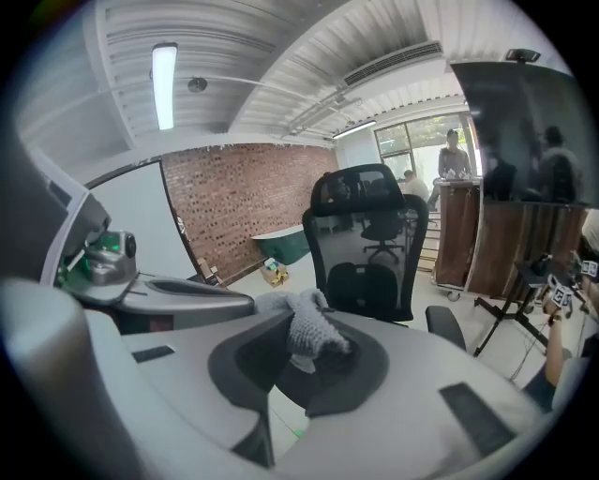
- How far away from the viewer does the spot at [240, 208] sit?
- 2369 millimetres
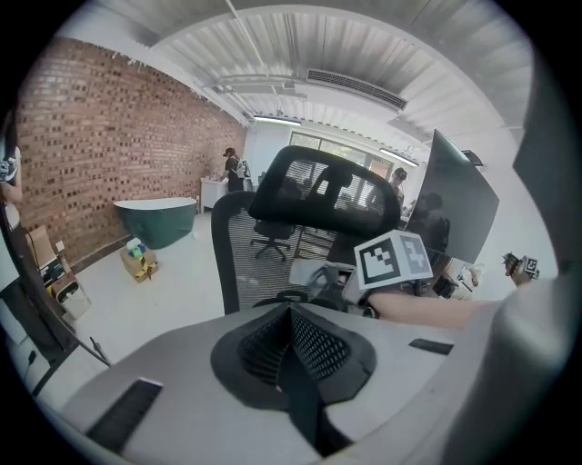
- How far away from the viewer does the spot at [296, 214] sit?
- 267 millimetres
